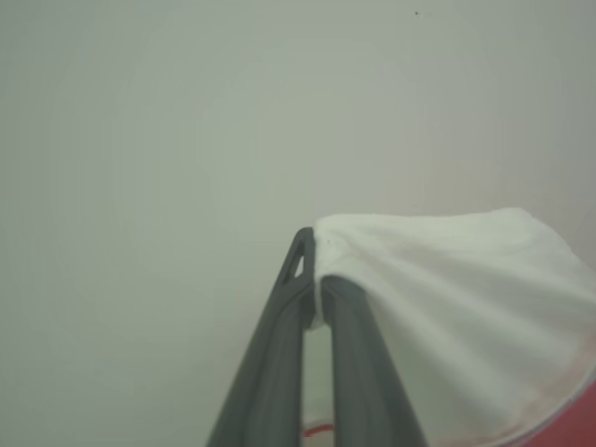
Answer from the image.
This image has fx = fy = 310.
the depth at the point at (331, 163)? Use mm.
232
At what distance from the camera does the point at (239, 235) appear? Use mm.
249
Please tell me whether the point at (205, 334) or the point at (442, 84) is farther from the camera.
point at (205, 334)
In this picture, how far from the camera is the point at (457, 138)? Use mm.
219
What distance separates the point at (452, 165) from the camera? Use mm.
222
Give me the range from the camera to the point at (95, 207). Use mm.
256
